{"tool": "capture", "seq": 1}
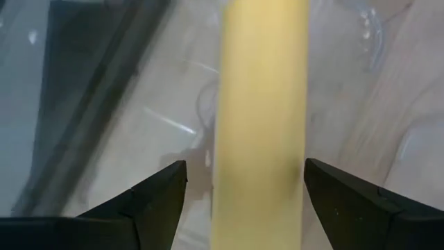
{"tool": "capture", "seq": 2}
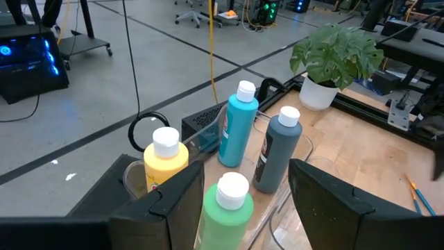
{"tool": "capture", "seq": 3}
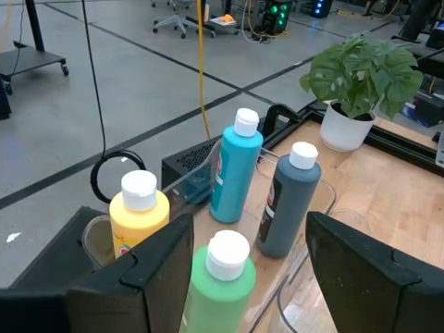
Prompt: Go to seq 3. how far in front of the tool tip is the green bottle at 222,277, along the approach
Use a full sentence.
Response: Ignoring sideways offset, the green bottle at 222,277 is ahead of the fingertips along the tool axis by 69 mm.

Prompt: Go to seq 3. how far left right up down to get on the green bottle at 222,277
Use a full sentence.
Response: To center the green bottle at 222,277 on the tool axis, the gripper moves 9 mm left and 83 mm down.

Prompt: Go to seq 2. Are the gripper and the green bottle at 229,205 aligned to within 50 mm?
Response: no

